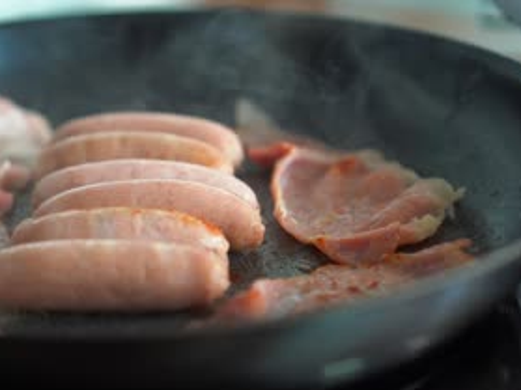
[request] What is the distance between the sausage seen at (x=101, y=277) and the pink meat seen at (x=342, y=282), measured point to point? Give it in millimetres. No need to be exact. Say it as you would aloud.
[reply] ninety-seven millimetres
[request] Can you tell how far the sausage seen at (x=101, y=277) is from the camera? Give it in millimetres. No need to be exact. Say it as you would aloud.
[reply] four hundred ninety-six millimetres
